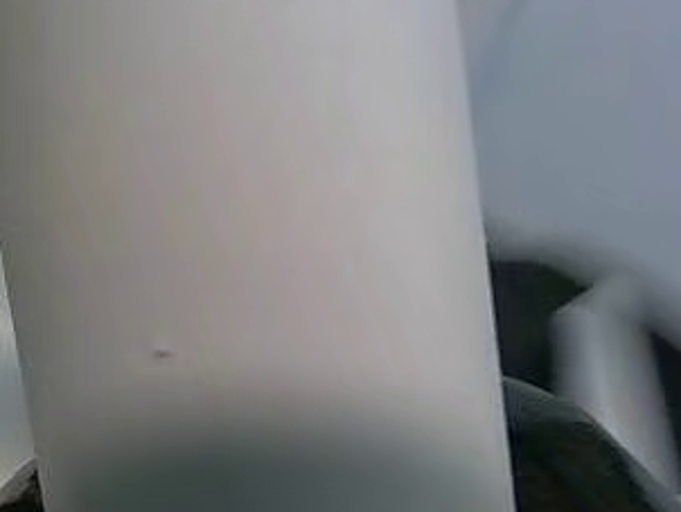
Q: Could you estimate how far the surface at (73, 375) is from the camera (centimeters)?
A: 6.0
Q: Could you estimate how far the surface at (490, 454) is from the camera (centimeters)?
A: 6.7
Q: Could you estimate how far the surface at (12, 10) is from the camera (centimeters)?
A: 6.0
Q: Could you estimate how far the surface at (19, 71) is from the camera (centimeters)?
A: 6.0
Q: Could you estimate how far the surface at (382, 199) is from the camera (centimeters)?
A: 6.2
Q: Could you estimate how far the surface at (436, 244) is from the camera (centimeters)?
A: 6.4
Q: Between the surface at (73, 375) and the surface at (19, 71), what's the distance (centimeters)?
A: 2.1
